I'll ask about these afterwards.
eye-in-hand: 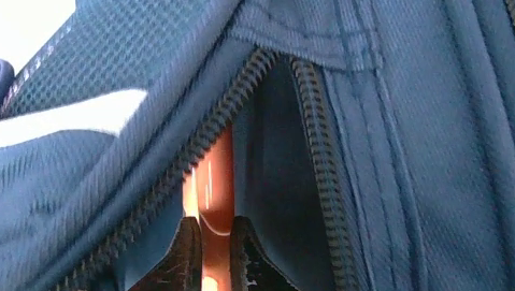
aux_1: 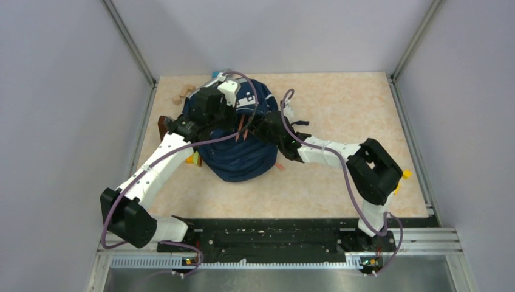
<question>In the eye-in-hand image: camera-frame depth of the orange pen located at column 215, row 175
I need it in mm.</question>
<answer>127 mm</answer>
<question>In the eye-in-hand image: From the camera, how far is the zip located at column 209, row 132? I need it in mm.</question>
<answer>93 mm</answer>
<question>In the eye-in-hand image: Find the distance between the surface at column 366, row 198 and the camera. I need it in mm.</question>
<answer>95 mm</answer>
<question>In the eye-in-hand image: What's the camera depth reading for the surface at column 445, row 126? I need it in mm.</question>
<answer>98 mm</answer>
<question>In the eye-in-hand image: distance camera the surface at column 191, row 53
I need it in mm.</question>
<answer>90 mm</answer>
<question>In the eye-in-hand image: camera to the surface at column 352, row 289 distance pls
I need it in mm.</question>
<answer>95 mm</answer>
